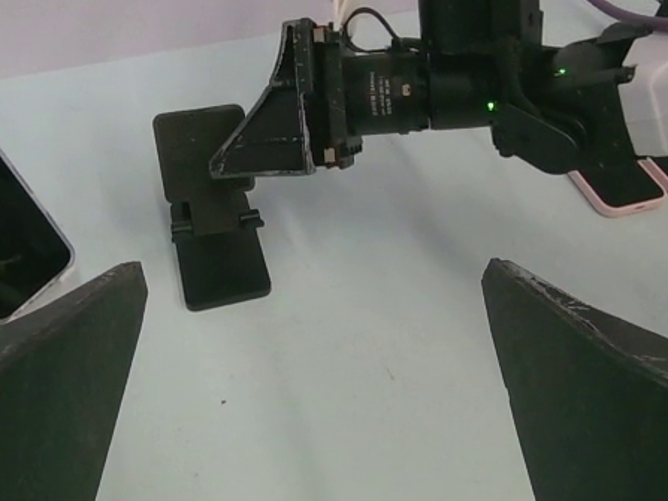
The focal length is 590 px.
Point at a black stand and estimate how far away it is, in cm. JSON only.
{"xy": [215, 223], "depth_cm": 44.2}
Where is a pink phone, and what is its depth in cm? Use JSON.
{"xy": [617, 192], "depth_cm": 56.3}
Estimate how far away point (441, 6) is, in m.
0.335
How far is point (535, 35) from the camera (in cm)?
35.6
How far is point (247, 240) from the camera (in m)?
0.506
